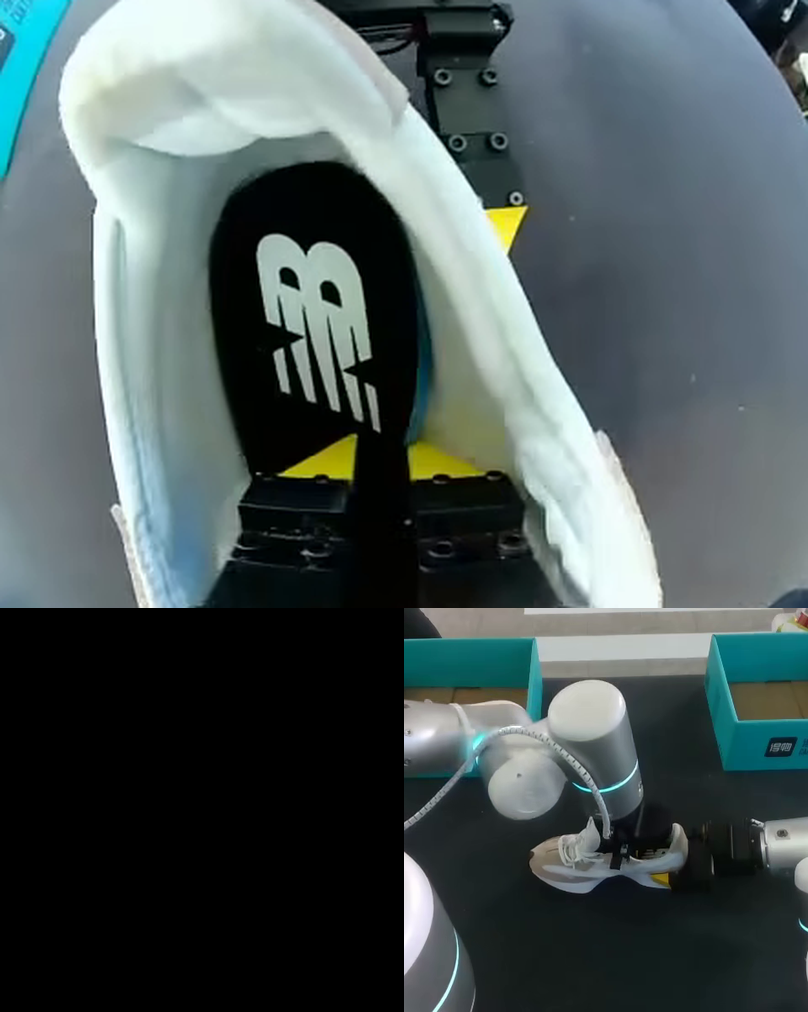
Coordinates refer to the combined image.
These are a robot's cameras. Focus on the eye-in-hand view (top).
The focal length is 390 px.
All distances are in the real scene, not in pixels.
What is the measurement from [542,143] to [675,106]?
10.2 cm

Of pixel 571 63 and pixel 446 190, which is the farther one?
pixel 571 63

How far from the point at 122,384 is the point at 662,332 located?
0.187 meters

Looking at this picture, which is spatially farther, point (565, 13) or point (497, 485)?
point (565, 13)

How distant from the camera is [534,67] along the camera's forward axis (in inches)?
6.30

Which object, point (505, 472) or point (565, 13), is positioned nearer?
point (505, 472)

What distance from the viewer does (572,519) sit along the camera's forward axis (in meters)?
0.070

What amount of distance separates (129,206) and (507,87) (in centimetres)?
16.5

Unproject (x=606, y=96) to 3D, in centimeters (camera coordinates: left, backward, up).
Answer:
(-10.5, -15.8, 10.4)

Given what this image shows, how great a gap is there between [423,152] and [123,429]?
8.1 cm

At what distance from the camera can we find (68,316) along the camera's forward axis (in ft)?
0.474

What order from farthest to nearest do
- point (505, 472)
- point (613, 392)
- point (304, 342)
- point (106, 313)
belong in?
1. point (613, 392)
2. point (304, 342)
3. point (505, 472)
4. point (106, 313)

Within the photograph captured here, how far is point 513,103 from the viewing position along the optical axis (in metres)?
0.157

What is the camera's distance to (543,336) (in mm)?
142

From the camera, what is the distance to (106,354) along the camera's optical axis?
61 millimetres

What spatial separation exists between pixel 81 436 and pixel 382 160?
19.8 centimetres

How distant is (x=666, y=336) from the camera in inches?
5.54

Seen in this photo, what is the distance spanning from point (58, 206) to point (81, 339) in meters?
0.087

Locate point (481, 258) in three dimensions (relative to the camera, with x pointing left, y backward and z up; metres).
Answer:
(-0.014, -0.066, 0.008)

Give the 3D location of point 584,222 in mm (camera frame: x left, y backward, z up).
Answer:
(-76, -148, 33)

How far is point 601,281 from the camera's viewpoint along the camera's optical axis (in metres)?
0.144

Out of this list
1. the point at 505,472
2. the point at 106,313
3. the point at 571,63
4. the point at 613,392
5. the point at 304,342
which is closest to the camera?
the point at 106,313

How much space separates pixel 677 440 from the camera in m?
0.134
